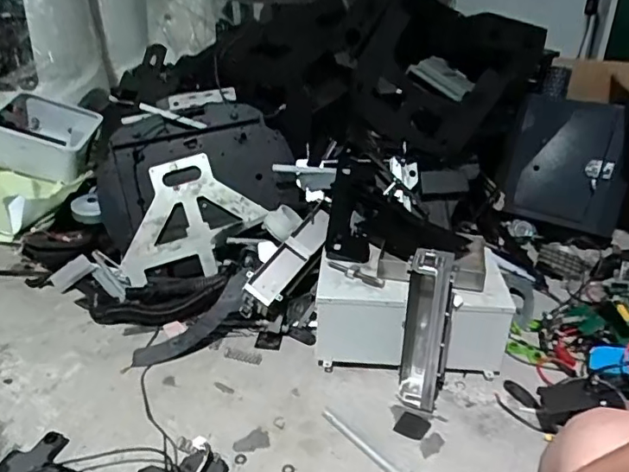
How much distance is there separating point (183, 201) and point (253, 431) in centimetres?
65.1

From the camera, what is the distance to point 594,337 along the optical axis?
1.25 m

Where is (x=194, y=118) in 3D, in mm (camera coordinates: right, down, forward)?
(-333, -326, 1457)

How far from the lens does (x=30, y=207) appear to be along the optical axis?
5.620 feet

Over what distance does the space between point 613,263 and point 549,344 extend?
0.38m

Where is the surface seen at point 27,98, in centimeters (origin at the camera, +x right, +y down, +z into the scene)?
(-109.7, -52.6, 200.0)

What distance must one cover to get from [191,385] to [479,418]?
2.096 feet

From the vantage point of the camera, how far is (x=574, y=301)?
139.5 cm

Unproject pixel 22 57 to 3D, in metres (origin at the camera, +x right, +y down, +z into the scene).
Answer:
(-1.150, -0.704, 2.065)

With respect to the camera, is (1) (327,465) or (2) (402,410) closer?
(1) (327,465)

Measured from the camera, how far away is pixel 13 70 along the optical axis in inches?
81.58

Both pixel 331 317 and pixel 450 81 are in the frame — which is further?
pixel 450 81

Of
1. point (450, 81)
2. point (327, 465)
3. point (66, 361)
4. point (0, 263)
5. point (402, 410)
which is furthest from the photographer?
point (0, 263)

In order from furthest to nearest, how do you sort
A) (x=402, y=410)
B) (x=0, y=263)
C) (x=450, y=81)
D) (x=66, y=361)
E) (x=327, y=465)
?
1. (x=0, y=263)
2. (x=450, y=81)
3. (x=66, y=361)
4. (x=402, y=410)
5. (x=327, y=465)

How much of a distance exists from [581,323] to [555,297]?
181 millimetres

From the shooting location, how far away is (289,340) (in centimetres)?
132.4

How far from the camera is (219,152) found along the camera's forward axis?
4.696 feet

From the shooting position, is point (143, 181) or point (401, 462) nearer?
point (401, 462)

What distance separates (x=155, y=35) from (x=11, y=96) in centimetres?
62.2

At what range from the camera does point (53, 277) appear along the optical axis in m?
1.52

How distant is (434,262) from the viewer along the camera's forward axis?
1.00 meters

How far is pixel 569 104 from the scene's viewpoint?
1.60 m

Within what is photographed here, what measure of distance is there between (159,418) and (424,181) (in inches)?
35.56
